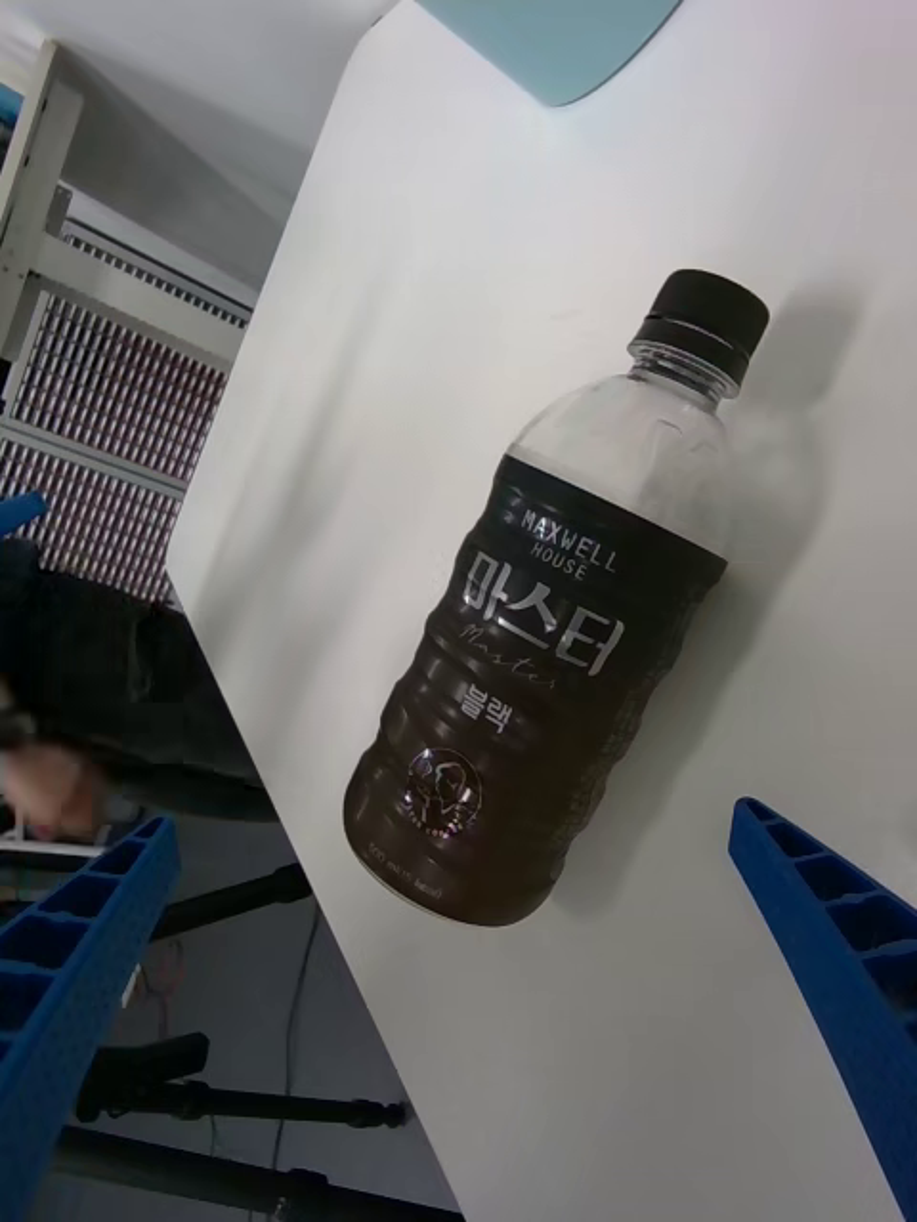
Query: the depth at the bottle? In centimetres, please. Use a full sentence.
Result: The camera is separated from the bottle by 18.4 cm.
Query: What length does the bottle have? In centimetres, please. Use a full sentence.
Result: In real life, the bottle is about 18.2 cm long.
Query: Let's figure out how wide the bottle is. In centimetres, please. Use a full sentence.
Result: Side to side, the width of the bottle is about 6.6 cm.
